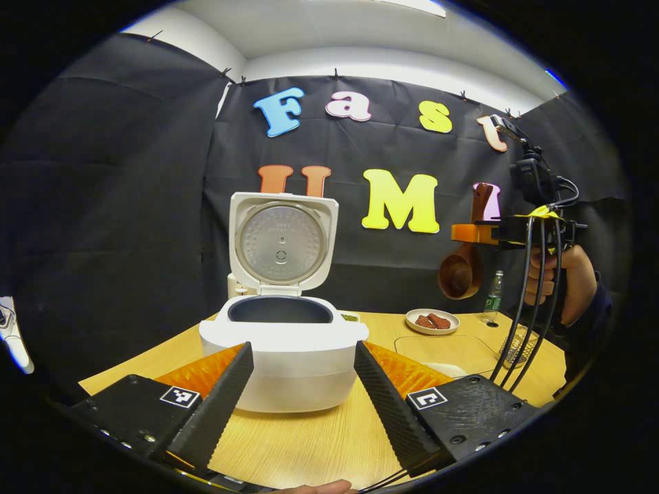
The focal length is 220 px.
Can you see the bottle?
Yes

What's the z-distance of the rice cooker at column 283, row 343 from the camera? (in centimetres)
20.6 centimetres

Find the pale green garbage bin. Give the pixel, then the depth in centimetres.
I can't see the pale green garbage bin here.

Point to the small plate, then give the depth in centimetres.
column 431, row 322, 61.7 centimetres

